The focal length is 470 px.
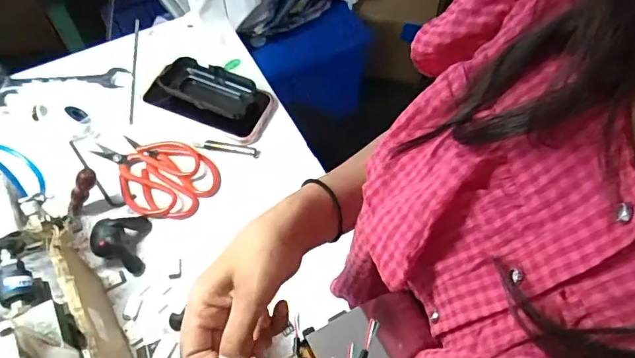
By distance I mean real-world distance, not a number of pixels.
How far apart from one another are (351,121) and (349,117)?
1.7 cm

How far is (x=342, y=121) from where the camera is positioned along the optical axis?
129.1cm

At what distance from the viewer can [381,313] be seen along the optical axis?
0.343 metres

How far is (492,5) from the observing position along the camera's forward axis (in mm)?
282

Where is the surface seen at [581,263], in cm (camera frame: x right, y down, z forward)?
(12.0, 3.8, 21.6)

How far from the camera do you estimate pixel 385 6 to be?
3.885ft

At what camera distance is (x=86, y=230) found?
1.610 ft

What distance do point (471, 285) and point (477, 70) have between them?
125 mm

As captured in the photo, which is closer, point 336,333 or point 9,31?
point 336,333

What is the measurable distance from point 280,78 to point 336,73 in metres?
0.164

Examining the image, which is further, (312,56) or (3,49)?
(3,49)

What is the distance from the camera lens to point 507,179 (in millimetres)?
255

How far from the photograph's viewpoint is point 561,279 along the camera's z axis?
0.732 ft

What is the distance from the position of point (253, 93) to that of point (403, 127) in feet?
0.878

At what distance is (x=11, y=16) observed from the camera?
119.8cm

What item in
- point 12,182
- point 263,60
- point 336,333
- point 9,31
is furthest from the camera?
point 9,31

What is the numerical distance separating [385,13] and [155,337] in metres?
0.992

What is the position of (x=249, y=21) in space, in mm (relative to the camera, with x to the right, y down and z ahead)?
(-141, -325, 981)

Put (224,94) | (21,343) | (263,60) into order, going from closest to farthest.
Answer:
(21,343) → (224,94) → (263,60)

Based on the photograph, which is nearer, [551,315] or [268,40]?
[551,315]

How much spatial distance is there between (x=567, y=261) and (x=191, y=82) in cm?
46.8

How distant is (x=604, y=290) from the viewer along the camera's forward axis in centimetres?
21.0

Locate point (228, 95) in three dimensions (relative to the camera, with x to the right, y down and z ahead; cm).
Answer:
(-10.6, -10.0, 56.9)
